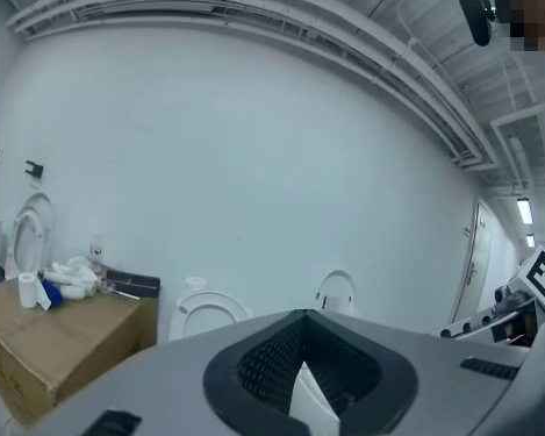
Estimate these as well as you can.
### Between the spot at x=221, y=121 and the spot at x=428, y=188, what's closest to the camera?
The spot at x=221, y=121.

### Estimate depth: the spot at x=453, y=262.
135.8 centimeters.

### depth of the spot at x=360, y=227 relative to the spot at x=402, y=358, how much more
111.6 centimeters.

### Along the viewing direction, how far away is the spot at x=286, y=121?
110.5 centimeters.

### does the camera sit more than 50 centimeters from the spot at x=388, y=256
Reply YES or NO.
YES.

